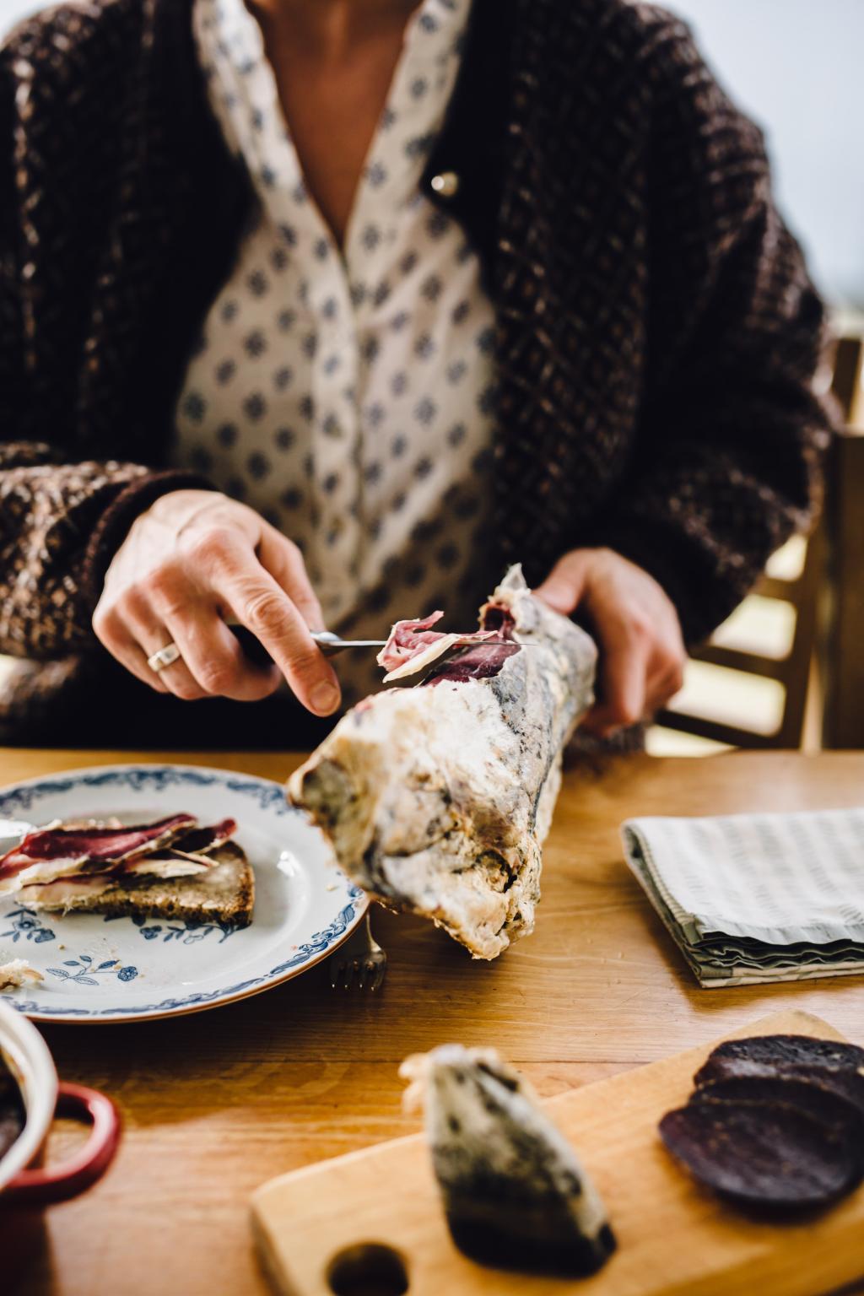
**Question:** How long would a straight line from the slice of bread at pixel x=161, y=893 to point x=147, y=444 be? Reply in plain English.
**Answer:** It's about 44 centimeters.

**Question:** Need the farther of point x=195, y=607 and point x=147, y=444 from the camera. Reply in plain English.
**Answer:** Probably point x=147, y=444.

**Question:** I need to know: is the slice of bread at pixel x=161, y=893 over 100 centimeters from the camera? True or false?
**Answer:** False.

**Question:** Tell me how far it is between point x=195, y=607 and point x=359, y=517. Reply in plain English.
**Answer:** approx 33 centimeters

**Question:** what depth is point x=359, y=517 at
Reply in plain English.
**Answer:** Close to 114 centimeters.

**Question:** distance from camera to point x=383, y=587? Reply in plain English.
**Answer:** It's roughly 116 centimeters from the lens.

